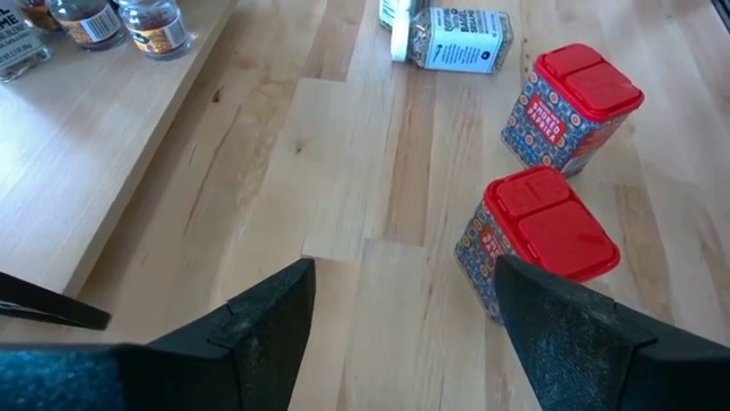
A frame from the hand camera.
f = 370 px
Could you figure out which of point (277,340) and point (473,175) is farther away? Tell me briefly.
Answer: Point (473,175) is the farther one.
the depth at point (456,99) (inches)? Round it. Tell me briefly.
Answer: The depth is 14in.
What's the camera's distance to point (343,98) (inches)? Round it. Tell me briefly.
Answer: Around 14in.
Tell me the distance from the viewpoint to point (421,87). Report lengths in inches. Round it. Tell me briefly.
Answer: I'd say 14in.
